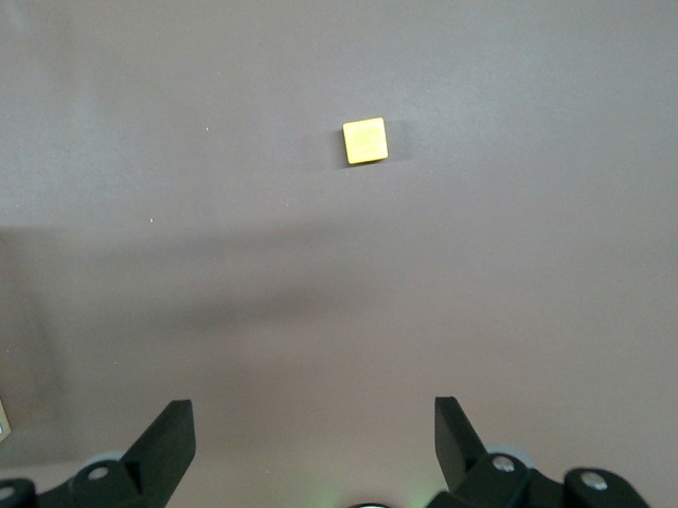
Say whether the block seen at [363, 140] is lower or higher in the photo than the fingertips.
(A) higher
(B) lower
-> (A)
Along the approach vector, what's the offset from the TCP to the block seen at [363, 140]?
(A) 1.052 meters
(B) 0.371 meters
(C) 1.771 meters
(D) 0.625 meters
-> (B)
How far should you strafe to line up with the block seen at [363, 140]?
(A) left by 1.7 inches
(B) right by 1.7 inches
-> (B)
